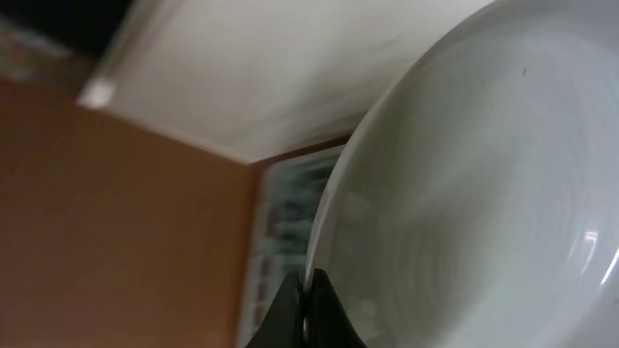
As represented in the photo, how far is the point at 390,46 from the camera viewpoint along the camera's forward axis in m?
0.371

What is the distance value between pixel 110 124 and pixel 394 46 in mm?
569

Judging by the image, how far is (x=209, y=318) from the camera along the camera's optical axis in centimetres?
70.1

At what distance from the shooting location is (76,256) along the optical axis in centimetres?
55.4

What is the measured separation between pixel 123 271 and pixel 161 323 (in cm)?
13.2

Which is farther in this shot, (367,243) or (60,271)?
(60,271)

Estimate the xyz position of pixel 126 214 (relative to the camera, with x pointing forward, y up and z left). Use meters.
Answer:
(0.622, -0.079, 0.366)

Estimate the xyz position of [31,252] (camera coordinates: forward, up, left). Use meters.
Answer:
(0.514, -0.129, 0.460)

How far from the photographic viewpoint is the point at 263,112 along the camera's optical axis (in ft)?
1.835

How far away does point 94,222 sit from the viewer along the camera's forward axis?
0.582m

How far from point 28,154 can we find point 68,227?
0.141 meters

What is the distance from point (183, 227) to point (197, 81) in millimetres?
353

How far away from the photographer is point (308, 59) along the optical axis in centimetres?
41.0

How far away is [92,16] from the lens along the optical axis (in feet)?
1.463

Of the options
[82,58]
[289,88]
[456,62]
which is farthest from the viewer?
[82,58]

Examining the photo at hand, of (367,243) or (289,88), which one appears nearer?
(367,243)

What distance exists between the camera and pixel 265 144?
27.53 inches
